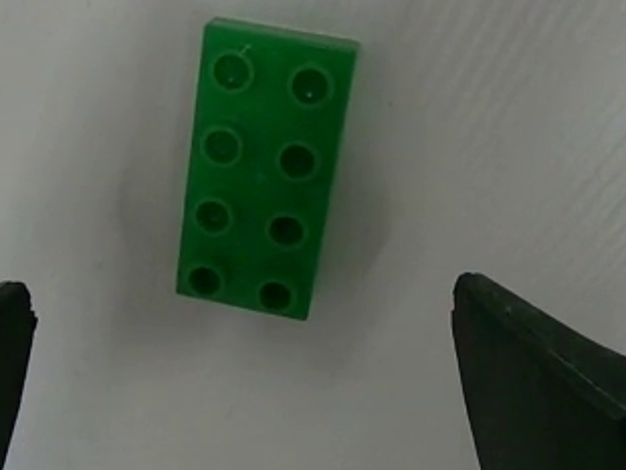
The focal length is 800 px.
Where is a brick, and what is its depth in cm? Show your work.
Pixel: (269, 194)
Edges: (235, 305), (282, 28)
Size in pixels = √((282 − 235)² + (305 − 28)²) = 281 px
Actual size ≈ 6.3 cm
Depth = focal length × actual size / size in pixels = 800 × 6.3 / 281 = 17.9 cm
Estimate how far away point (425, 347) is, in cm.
19.4
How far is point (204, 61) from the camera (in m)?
0.164
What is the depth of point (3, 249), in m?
0.204
